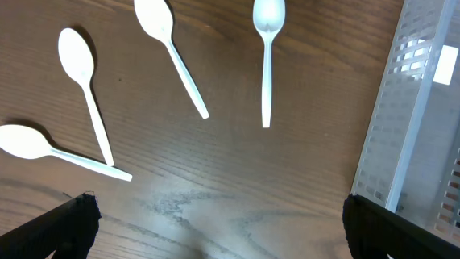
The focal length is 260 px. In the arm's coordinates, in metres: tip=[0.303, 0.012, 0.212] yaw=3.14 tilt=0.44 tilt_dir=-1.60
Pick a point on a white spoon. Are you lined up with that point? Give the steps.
White spoon: pixel (268, 3)
Where the gripper would land: (215, 141)
Error right in the image ~ 0.061 m
Error up in the image ~ 0.161 m
Image right, in the arm's axes = (cos(yaw), sin(yaw)) = (cos(3.14), sin(3.14)) = (-1.000, 0.002)
Image up, in the arm's axes = (-sin(yaw), cos(yaw)) = (-0.002, -1.000)
Move = error right * image right + error up * image up = 0.061 * (-1.000, 0.002) + 0.161 * (-0.002, -1.000) = (-0.061, -0.161) m
New position = tip + move = (0.303, 0.012) + (-0.061, -0.161) = (0.242, -0.149) m
Distance to move = sqrt((-0.061)**2 + (-0.161)**2) = 0.172 m
Lined up (within 0.02 m)? 0.172 >= 0.02, so no
